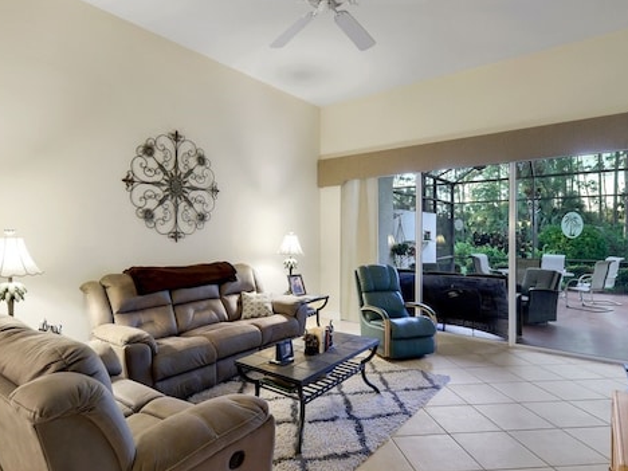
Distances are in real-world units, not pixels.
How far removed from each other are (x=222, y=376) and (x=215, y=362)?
0.51 ft

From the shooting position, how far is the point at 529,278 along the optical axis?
4606mm

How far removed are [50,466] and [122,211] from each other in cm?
286

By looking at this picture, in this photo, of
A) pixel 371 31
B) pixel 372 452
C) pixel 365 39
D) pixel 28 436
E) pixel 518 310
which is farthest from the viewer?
pixel 518 310

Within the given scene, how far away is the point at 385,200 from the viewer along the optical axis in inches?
225

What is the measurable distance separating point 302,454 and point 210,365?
3.86 ft

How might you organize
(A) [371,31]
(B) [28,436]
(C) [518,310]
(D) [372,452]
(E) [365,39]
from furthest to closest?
(C) [518,310] > (A) [371,31] > (E) [365,39] > (D) [372,452] > (B) [28,436]

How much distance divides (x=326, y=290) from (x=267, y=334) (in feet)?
7.84

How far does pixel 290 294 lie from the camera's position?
466cm

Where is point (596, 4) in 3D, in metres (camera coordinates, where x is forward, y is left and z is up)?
(3.54, -2.41, 1.98)

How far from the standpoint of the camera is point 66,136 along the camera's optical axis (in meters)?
3.09

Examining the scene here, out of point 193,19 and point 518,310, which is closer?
point 193,19

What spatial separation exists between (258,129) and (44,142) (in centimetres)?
254

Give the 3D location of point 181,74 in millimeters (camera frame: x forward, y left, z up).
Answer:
(4004, 1424, 1718)

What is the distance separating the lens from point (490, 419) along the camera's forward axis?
9.25 ft

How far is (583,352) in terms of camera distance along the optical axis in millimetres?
4295

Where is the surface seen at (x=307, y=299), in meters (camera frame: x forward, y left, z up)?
(4.35, 0.08, -0.74)

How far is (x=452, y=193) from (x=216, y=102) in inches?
126

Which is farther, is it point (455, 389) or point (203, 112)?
point (203, 112)

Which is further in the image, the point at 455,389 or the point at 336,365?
the point at 455,389

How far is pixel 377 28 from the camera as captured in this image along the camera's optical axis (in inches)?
147

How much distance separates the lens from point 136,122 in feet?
11.8

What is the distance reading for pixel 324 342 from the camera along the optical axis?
2884mm
